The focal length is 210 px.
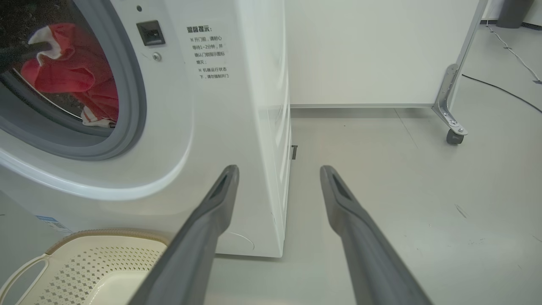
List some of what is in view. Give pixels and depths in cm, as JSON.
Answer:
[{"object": "basket", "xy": [105, 231], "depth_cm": 37.3}, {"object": "wheeled partition", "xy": [359, 51], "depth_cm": 66.6}, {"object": "washing machine", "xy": [237, 106], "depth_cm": 20.2}]

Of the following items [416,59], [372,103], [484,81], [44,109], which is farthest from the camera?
[484,81]

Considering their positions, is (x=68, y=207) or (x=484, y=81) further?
(x=484, y=81)

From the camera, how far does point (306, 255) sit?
0.45 meters

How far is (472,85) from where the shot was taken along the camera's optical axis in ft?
3.24

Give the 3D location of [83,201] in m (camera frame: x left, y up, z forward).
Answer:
(0.331, -0.090, 0.355)

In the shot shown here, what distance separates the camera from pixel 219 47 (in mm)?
168

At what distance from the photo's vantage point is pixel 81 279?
15.63 inches

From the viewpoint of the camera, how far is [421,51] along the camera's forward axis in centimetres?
64.4

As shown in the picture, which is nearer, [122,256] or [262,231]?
[262,231]

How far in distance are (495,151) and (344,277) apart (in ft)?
2.19

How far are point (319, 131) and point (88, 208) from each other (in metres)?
0.69

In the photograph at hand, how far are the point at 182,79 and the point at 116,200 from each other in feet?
0.86

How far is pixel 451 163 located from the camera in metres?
0.62

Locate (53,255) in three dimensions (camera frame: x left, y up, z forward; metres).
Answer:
(0.399, -0.191, 0.357)

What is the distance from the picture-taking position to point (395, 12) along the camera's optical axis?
1.909 ft

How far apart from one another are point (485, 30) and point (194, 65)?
8.485ft

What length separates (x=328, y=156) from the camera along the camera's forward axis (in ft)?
2.25
